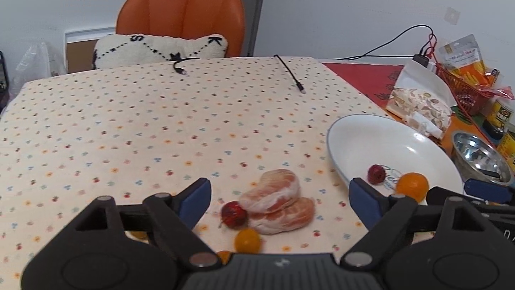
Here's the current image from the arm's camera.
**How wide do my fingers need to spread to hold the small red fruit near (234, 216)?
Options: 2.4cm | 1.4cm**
2.4cm

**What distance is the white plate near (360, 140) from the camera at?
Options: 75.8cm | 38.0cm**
38.0cm

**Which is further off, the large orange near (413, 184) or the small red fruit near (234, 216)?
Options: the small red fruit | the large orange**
the large orange

